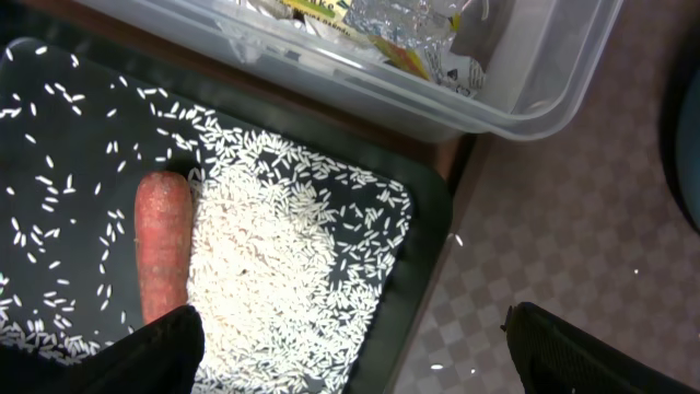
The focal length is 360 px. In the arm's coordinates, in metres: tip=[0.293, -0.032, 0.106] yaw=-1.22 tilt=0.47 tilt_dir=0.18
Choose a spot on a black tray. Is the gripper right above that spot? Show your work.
Black tray: pixel (25, 23)
Where the gripper would land: (334, 257)
Offset right in the image ~ -0.170 m
Offset up in the image ~ 0.129 m
Image right, in the arm's axes = (cos(yaw), sin(yaw)) = (cos(-1.22), sin(-1.22)) = (0.344, -0.939)
Image up, in the arm's axes = (-sin(yaw), cos(yaw)) = (0.939, 0.344)
Move = offset right * image right + offset up * image up = -0.170 * (0.344, -0.939) + 0.129 * (0.939, 0.344) = (0.063, 0.204) m
Target = tip + move = (0.293, -0.032) + (0.063, 0.204) = (0.356, 0.172) m
Length of the move = sqrt(0.063**2 + 0.204**2) = 0.214 m
Lined up (within 0.02 m)? 0.214 >= 0.02, so no
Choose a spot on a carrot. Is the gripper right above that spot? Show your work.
Carrot: pixel (164, 198)
Where the gripper would land: (334, 257)
Offset right in the image ~ -0.086 m
Offset up in the image ~ 0.033 m
Image right, in the arm's axes = (cos(yaw), sin(yaw)) = (cos(-1.22), sin(-1.22)) = (0.344, -0.939)
Image up, in the arm's axes = (-sin(yaw), cos(yaw)) = (0.939, 0.344)
Move = offset right * image right + offset up * image up = -0.086 * (0.344, -0.939) + 0.033 * (0.939, 0.344) = (0.001, 0.092) m
Target = tip + move = (0.293, -0.032) + (0.001, 0.092) = (0.294, 0.060) m
Length of the move = sqrt(0.001**2 + 0.092**2) = 0.092 m
Lined up (within 0.02 m)? 0.092 >= 0.02, so no
